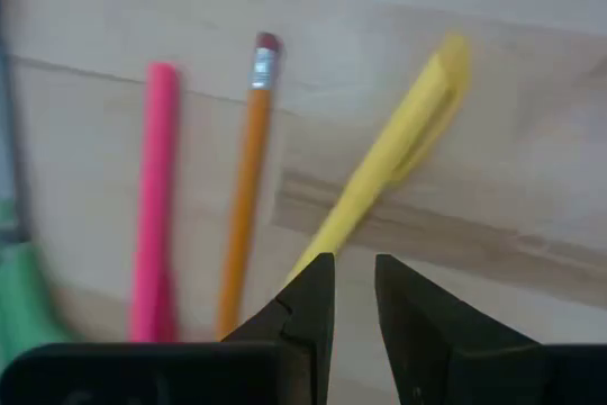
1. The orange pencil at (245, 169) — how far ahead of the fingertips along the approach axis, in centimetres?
4.4 centimetres more.
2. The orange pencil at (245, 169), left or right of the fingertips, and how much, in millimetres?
It comes to 40 millimetres to the left.
